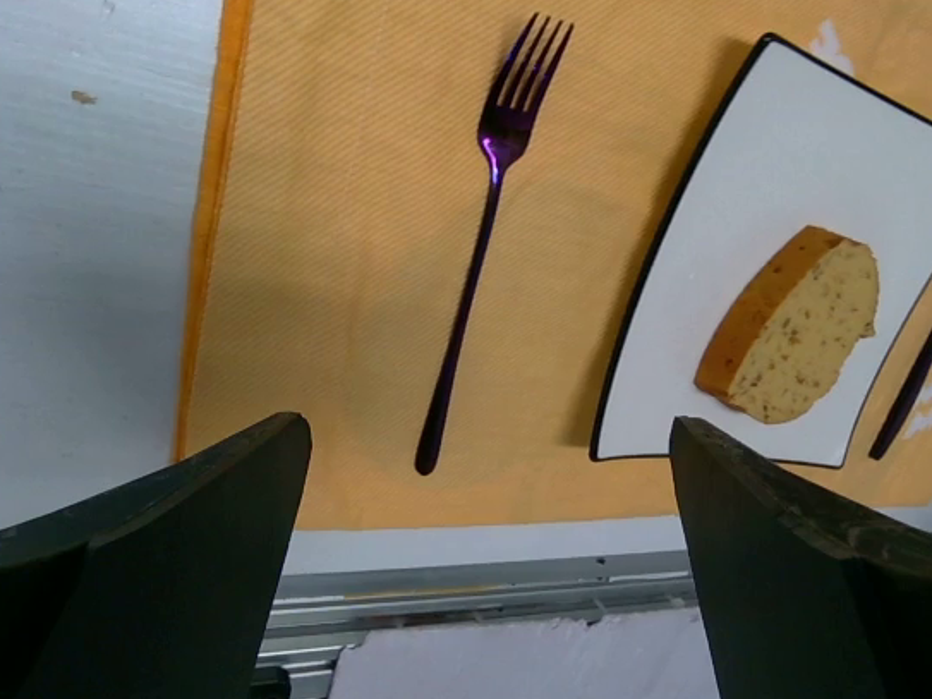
left or right for the white square plate near (804, 146)
(A) right
(B) left
Answer:
A
How distant is the bread near (776, 352) from the gripper fingertips?
(A) 429mm
(B) 709mm
(C) 260mm
Answer:
C
Please report the distance between the fingertips and the purple fork near (514, 100).
(A) 46mm
(B) 88mm
(C) 169mm
(D) 323mm
Answer:
C
Suppose you drive the end effector forward by 100mm. Would you still come up short of the white square plate near (804, 146)?
(A) Yes
(B) No
Answer:
A
